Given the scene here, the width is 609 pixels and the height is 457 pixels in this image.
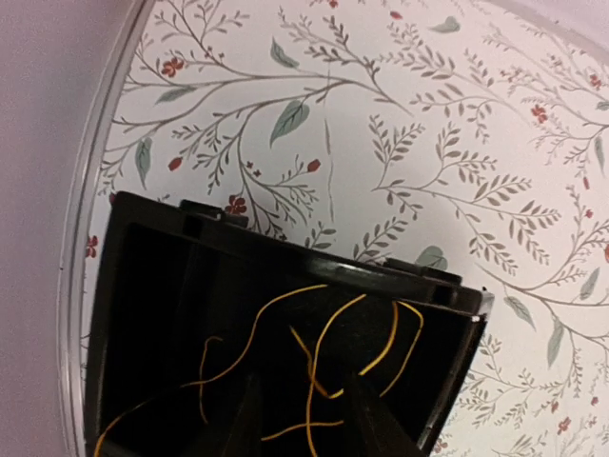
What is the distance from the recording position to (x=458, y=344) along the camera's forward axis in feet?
0.455

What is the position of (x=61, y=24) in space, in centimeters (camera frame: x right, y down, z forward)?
(-18.2, -15.2, 16.6)

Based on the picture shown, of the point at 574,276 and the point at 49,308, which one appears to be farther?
the point at 49,308

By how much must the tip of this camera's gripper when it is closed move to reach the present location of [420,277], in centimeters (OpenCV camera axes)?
(4.0, -3.4, 1.1)

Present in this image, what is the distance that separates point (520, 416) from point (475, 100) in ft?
0.766

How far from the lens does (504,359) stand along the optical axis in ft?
0.588

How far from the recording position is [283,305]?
7.13 inches

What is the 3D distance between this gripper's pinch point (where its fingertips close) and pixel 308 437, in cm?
12.0

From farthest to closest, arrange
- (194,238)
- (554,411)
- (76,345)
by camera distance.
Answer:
(76,345)
(554,411)
(194,238)

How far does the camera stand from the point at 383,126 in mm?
185

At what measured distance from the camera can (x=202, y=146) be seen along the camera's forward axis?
187 millimetres

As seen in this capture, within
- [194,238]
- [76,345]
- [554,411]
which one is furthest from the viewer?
[76,345]

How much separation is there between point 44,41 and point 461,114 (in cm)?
29.8

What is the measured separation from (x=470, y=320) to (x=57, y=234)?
0.309m

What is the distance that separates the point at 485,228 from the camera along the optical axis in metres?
0.182

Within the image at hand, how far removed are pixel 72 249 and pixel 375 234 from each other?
0.817ft

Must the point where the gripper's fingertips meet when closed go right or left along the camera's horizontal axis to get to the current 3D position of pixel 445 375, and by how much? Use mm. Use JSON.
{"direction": "right", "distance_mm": 71}

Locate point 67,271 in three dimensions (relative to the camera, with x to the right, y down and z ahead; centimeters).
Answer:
(-20.8, 4.2, 23.5)

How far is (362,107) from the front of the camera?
0.185m

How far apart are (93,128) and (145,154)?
105 mm

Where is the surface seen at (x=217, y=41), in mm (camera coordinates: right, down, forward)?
(-56, -122, 189)

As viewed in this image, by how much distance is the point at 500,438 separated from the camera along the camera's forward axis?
177mm

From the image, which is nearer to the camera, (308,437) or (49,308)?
(308,437)

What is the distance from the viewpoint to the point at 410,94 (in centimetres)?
18.5

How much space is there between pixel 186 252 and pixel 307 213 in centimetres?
7.3

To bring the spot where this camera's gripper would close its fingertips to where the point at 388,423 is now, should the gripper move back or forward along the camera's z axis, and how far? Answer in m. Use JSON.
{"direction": "back", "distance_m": 0.028}

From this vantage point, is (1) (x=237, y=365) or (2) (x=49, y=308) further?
(2) (x=49, y=308)
